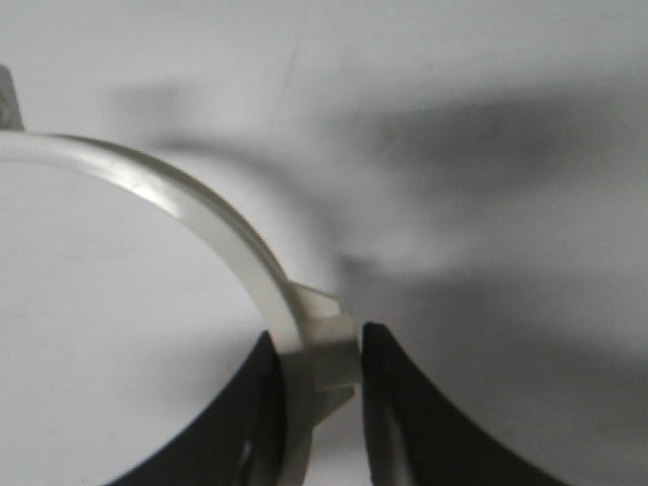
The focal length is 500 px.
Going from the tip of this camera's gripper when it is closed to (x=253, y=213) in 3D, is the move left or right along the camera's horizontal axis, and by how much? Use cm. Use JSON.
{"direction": "left", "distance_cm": 2.4}

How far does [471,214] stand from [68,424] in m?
0.147

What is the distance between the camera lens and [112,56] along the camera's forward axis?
15.4 centimetres

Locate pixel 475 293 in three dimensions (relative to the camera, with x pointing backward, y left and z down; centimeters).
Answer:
(-15.0, -4.6, 1.9)

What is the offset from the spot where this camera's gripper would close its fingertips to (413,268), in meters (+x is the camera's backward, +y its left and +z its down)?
(-0.035, -0.025, -0.021)

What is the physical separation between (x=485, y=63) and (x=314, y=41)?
0.050 meters

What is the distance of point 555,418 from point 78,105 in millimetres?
174

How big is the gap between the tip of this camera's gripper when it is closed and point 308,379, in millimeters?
27

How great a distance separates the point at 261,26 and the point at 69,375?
0.127 metres

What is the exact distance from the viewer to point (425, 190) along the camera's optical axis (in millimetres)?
149

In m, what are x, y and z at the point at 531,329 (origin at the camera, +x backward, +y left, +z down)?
(-0.150, -0.063, 0.029)

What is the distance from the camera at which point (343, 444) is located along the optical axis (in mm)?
158

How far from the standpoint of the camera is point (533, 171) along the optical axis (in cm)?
14.5

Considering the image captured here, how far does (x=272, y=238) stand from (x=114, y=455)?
90mm

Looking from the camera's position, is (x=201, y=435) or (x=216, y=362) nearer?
(x=201, y=435)

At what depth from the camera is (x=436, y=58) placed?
0.145 metres

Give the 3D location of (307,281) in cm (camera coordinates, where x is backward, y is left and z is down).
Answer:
(-15.5, 0.4, 1.6)

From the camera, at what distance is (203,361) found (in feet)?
0.526

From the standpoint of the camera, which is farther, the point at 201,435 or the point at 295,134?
the point at 295,134

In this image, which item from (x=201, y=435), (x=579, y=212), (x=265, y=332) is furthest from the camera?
(x=579, y=212)

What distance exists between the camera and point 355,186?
0.494 ft

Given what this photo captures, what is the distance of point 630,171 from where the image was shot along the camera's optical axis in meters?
0.143

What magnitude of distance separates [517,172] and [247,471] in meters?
0.115

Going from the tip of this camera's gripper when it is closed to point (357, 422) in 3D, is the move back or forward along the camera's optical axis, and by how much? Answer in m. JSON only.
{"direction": "back", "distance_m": 0.040}

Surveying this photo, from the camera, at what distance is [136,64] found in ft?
0.503

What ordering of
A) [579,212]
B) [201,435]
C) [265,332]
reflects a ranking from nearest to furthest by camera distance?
[201,435] < [265,332] < [579,212]
